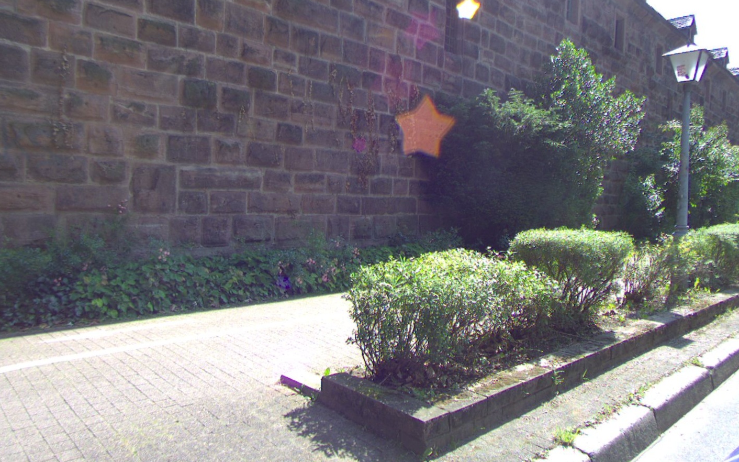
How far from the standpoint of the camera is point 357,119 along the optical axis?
986cm

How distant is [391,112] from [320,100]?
76.5 inches

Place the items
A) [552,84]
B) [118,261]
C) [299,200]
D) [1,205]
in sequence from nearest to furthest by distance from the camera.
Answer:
[1,205] < [118,261] < [299,200] < [552,84]

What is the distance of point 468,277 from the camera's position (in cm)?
923

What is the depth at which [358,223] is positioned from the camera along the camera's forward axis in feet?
33.0

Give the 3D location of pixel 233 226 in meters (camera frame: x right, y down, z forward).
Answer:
(-2.16, -0.07, 8.10)

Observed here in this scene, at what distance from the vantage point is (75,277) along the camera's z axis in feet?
18.4

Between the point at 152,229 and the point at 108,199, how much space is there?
2.42 ft

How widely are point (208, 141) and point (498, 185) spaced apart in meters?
6.26

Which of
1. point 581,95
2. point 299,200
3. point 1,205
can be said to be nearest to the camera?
point 1,205

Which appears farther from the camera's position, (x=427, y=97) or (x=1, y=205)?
(x=427, y=97)

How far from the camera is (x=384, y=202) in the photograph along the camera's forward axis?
10.6 metres

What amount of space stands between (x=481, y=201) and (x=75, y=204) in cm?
781

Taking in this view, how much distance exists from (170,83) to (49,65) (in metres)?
1.60

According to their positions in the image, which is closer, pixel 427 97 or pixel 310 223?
pixel 310 223

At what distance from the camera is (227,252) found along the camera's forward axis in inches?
315

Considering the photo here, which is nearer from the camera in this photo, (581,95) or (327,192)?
(327,192)

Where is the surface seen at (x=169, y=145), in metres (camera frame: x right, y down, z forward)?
(-2.86, -1.17, 7.18)

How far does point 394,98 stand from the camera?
1065cm

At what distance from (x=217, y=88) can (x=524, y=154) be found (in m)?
6.89

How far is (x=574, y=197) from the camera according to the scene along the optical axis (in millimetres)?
12782

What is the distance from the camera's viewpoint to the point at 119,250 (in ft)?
21.6

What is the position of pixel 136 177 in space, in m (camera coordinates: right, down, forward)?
(-3.20, -0.70, 6.85)
